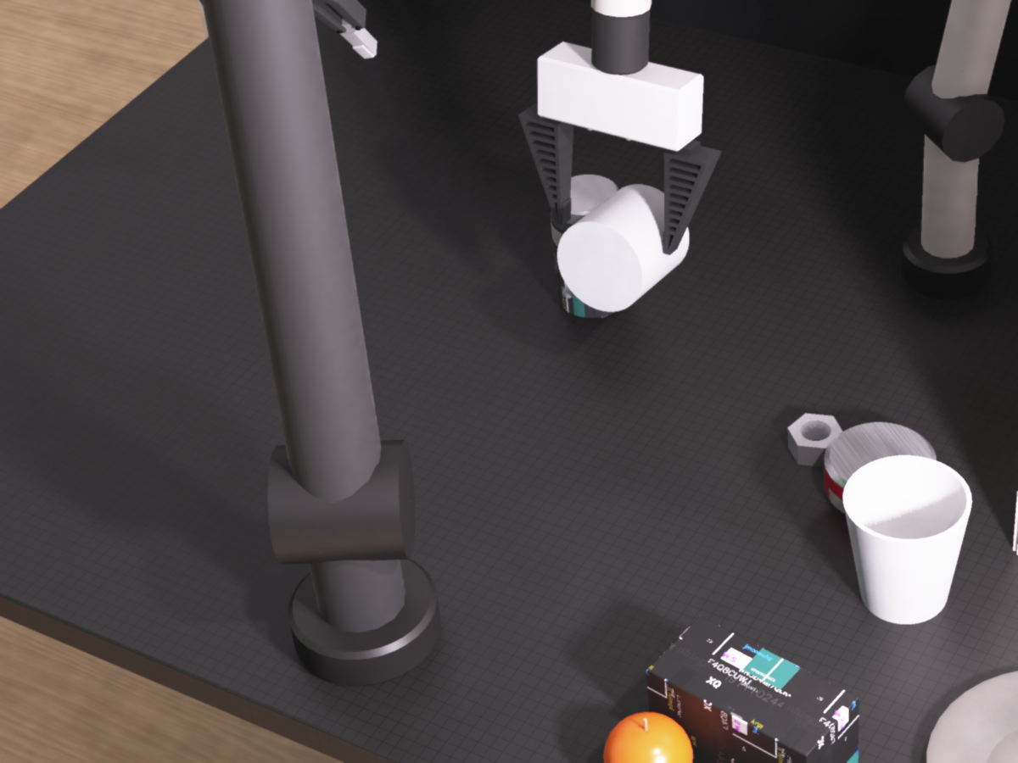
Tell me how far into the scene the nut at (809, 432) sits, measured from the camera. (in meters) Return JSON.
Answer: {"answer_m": 1.78}
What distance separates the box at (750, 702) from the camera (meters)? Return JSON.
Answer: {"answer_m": 1.49}
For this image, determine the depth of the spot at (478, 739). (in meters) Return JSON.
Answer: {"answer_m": 1.58}
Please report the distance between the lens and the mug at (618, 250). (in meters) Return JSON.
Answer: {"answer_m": 1.72}
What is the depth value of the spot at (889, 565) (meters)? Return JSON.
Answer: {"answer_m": 1.58}
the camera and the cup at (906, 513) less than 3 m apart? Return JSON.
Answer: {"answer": true}
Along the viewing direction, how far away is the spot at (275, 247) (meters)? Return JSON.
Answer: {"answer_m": 1.42}
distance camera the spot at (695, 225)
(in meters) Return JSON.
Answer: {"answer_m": 2.01}
